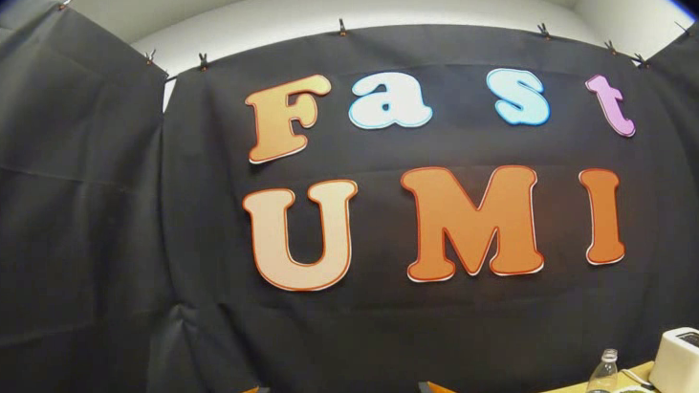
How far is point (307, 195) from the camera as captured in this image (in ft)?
2.698

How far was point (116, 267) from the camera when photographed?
588 millimetres

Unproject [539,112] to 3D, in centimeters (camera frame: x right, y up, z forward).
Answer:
(55.1, 31.1, 74.9)

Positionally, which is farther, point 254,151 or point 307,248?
point 254,151

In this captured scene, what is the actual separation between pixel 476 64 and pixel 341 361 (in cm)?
107.5

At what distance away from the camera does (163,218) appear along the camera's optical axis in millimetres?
848

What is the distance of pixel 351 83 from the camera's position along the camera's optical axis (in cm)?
90.3

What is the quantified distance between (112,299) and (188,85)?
927mm

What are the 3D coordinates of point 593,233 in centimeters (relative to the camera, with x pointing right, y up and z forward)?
(67.1, -7.2, 64.1)

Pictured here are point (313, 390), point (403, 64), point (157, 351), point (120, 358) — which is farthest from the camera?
point (403, 64)

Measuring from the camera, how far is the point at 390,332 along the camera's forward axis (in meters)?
0.683

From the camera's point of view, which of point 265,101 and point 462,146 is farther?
point 265,101

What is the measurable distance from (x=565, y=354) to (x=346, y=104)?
102.0cm

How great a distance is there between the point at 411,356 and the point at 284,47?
1.239 m

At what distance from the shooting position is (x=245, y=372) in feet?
2.489

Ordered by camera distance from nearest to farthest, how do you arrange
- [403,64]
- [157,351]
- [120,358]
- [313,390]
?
[120,358], [157,351], [313,390], [403,64]

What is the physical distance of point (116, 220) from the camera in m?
0.634

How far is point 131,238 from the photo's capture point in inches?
26.68

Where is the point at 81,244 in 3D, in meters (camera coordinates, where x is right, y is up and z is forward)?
(-0.613, -0.084, 0.497)

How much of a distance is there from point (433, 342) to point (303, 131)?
2.459 feet

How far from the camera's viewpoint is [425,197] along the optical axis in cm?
74.0

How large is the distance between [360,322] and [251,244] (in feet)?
1.301

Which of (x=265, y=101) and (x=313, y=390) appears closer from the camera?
(x=313, y=390)
